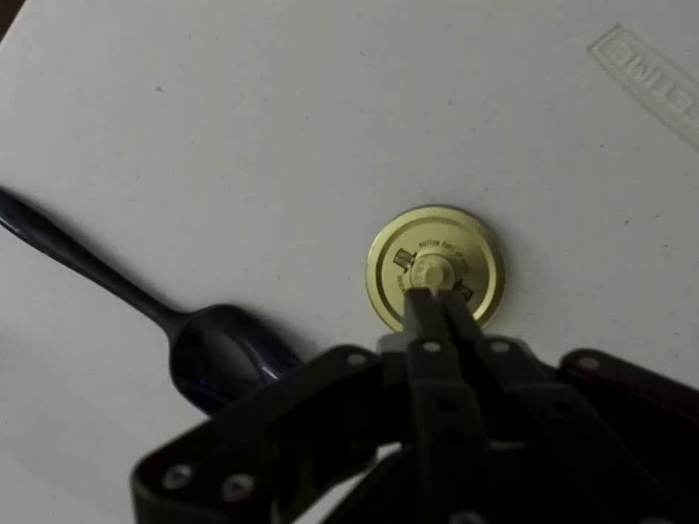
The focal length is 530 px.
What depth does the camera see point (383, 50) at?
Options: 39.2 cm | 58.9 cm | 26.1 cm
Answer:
26.1 cm
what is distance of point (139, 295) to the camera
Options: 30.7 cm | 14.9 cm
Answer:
30.7 cm
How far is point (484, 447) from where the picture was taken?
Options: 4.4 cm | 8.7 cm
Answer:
8.7 cm
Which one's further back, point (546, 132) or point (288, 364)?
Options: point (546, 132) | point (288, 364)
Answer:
point (288, 364)
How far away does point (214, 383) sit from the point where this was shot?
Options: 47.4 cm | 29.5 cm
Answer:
29.5 cm
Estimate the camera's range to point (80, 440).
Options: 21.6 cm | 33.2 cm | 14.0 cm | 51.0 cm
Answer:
33.2 cm
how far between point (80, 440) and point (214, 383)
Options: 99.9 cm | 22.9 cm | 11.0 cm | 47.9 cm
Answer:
11.0 cm
